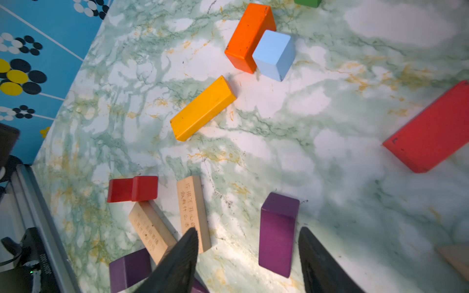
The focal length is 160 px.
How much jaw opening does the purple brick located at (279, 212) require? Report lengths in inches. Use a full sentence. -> A gripper closing on the purple brick located at (279, 212) needs an opening of about 1.1 in.
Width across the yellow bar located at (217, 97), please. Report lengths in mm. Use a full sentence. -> Side to side, the width of the yellow bar located at (217, 97) is about 31 mm.
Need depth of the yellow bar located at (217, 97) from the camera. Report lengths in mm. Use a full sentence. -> The yellow bar located at (217, 97) sits 192 mm from the camera.
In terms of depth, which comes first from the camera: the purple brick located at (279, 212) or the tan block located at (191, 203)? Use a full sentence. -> Weighing the purple brick located at (279, 212) against the tan block located at (191, 203) for camera distance, the nearer is the purple brick.
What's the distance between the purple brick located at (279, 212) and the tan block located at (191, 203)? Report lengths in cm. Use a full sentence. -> The tan block located at (191, 203) lies at a distance from the purple brick located at (279, 212) of about 9.6 cm.
